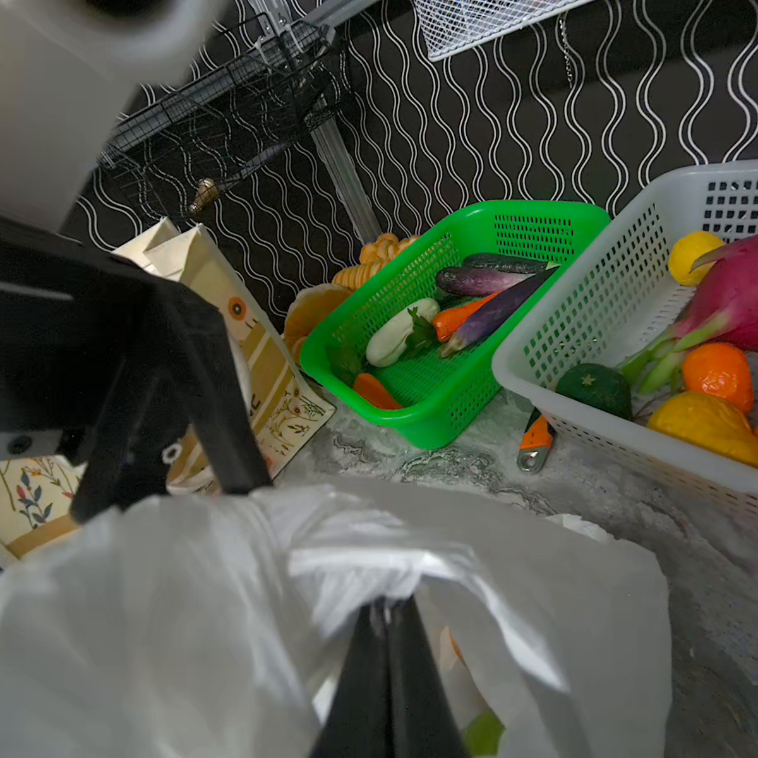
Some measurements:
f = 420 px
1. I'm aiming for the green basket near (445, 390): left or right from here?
right
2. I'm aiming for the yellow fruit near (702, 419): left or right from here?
right
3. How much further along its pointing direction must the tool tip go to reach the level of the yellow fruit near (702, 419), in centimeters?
18.5
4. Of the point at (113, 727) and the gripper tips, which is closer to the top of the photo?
the gripper tips
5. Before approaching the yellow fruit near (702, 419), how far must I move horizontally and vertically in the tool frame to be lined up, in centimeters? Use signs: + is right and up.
(22.3, -7.6)
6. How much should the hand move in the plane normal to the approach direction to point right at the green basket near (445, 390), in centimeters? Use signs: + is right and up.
(5.8, -11.1)
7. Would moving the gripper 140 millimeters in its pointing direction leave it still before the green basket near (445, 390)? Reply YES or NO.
YES
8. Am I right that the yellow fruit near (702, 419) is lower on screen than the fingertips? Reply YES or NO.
NO
